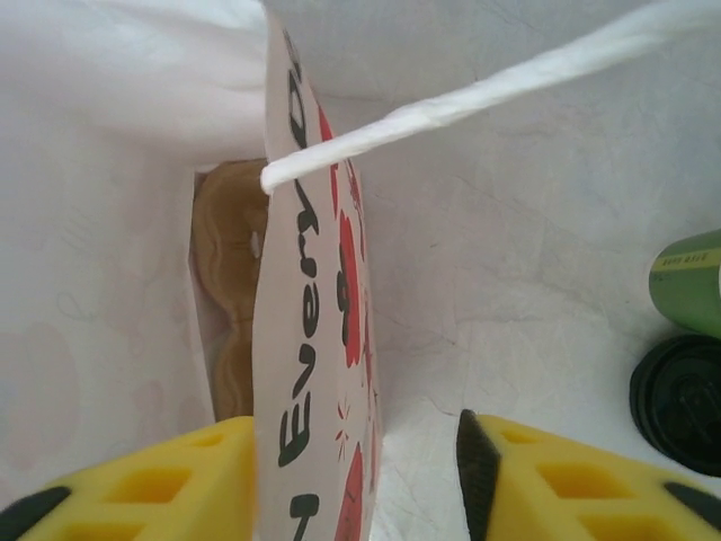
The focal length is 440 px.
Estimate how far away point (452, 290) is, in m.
0.34
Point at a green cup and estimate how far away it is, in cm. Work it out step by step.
Location: (688, 282)
Opposite edges: (684, 239), (684, 327)
Apparent span = 327 - 239 = 88 px
Actual span: about 5.8 cm
Distance = focal length * actual span / apparent span = 440 * 5.8 / 88 = 29.0 cm
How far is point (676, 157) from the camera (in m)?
0.33
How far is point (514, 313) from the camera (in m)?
0.34
